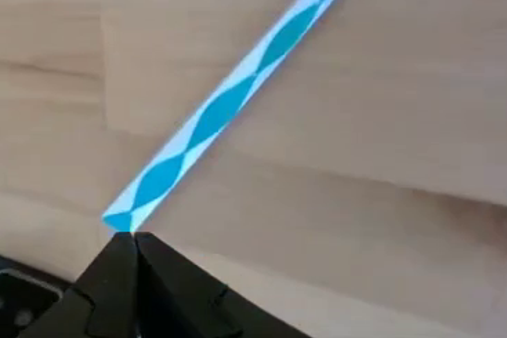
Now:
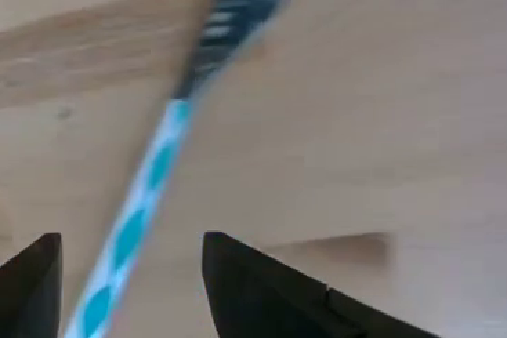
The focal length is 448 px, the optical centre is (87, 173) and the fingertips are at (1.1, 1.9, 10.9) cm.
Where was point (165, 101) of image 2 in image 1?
out of view
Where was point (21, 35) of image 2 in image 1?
out of view
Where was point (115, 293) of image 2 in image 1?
[184, 168]
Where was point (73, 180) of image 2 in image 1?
[188, 32]
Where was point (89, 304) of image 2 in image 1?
[149, 171]
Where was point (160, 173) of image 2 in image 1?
[286, 45]
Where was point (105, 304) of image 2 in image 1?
[170, 176]
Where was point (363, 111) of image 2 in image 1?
out of view
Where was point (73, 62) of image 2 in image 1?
out of view
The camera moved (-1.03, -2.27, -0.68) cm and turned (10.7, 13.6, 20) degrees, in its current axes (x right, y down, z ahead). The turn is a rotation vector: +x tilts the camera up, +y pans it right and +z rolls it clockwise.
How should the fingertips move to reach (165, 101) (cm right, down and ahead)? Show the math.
Match in image 1: out of view, so can't triangulate
Estimated depth ~ 14.3 cm
Right of the camera = (x - centre x) * depth / focal length = (165 - 87) * 14.3 / 448 = 2.5 cm
Down from the camera = (y - centre y) * depth / focal length = (101 - 173) * 14.3 / 448 = -2.3 cm
Offset = (right, down, depth) - fingertips = (2.5, -2.3, 14.3) - (1.1, 1.9, 10.9) = (1.4, -4.2, 3.4) cm
Between the fingers? no
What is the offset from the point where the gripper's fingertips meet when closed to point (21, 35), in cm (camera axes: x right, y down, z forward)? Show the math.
Match in image 1: out of view, so can't triangulate
Estimated depth ~ 14.0 cm
Right of the camera = (x - centre x) * depth / focal length = (21 - 87) * 14.0 / 448 = -2.1 cm
Down from the camera = (y - centre y) * depth / focal length = (35 - 173) * 14.0 / 448 = -4.3 cm
Offset = (right, down, depth) - fingertips = (-2.1, -4.3, 14.0) - (1.1, 1.9, 10.9) = (-3.2, -6.2, 3.1) cm
Between the fingers? no
